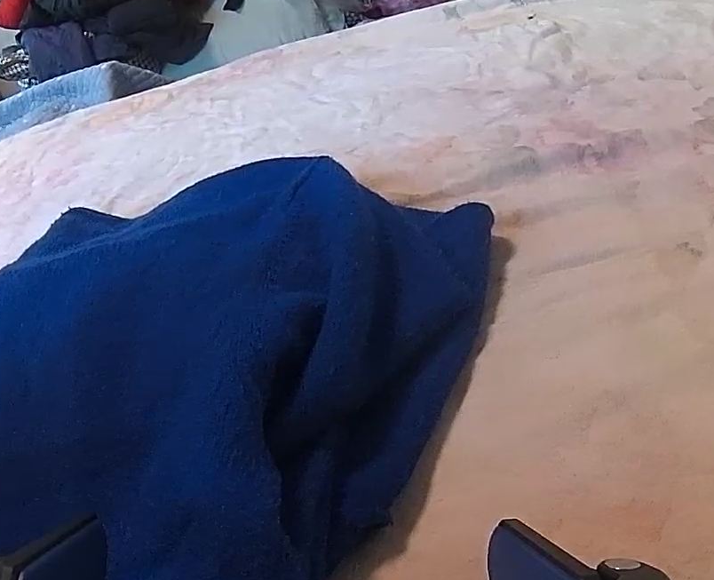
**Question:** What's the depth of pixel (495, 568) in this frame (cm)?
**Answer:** 12.9 cm

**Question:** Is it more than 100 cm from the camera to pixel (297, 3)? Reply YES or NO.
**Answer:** YES

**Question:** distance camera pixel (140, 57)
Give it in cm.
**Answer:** 173.0 cm

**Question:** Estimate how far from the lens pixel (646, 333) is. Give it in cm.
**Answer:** 20.7 cm

